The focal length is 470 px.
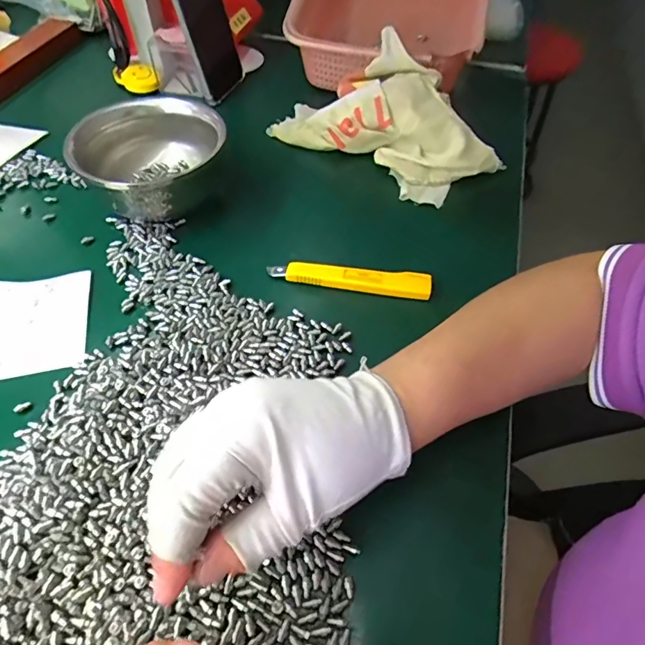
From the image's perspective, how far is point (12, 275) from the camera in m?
0.379

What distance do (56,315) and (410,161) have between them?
1.100 feet

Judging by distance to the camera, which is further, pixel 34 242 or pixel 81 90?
pixel 81 90

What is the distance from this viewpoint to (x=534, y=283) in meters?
0.312

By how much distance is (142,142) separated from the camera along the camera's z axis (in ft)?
1.341

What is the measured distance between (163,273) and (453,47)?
1.402ft

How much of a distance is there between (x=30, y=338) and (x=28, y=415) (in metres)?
0.064

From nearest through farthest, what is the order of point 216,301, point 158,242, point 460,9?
1. point 216,301
2. point 158,242
3. point 460,9

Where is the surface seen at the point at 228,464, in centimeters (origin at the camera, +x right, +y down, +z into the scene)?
(-3.7, 5.7, 18.6)

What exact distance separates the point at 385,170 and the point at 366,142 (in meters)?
0.035

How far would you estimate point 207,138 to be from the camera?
414 millimetres

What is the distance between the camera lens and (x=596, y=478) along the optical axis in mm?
605

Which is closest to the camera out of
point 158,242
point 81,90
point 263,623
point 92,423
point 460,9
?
point 263,623

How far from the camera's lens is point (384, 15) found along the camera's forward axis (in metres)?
0.639

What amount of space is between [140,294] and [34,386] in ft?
0.315

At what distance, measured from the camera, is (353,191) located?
498 mm

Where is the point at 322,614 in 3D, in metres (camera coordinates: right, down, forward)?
(0.000, 0.147, 0.233)

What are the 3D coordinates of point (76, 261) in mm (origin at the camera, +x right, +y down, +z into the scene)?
(-203, -50, 386)

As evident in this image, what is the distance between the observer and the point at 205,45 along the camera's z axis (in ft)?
1.773

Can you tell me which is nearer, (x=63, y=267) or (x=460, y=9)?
(x=63, y=267)

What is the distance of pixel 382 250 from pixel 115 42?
0.386 m

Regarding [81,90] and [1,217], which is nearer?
[1,217]

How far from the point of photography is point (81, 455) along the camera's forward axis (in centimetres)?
27.4
